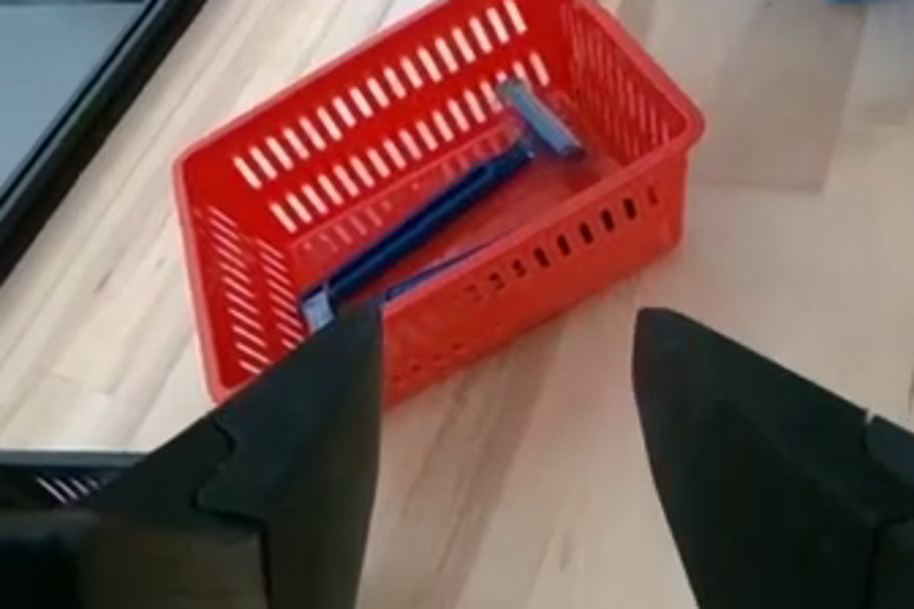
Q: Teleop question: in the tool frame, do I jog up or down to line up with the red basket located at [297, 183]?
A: In the gripper's own frame, pointing straight at the red basket located at [297, 183] requires the gripper to move down.
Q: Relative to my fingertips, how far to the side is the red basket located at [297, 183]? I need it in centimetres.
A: For the red basket located at [297, 183]: 6.2 cm to the left.
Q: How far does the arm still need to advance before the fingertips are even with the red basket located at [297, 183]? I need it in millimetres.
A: 215 mm from the fingertips.
